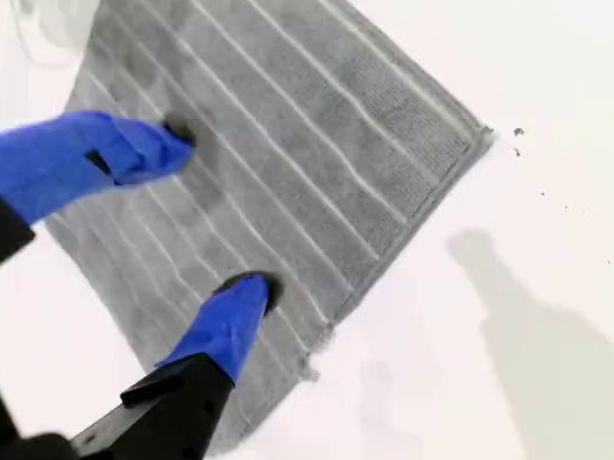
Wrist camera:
The distance from the camera to the spot at pixel [556, 34] is 0.217 meters.
Of the two, the spot at pixel [590, 410] and the spot at pixel [433, 256], the farther is the spot at pixel [433, 256].
The spot at pixel [600, 204] sits 0.212 meters from the camera.
The image puts the spot at pixel [487, 98] at a depth of 0.236 meters.
The distance separating the spot at pixel [433, 256] and the spot at pixel [54, 85] is roughly 0.393 meters.
The distance between the lens and the spot at pixel [386, 355] is 0.279 meters.
Taking depth into account, the spot at pixel [487, 98] and the spot at pixel [556, 34] are 0.036 meters apart.
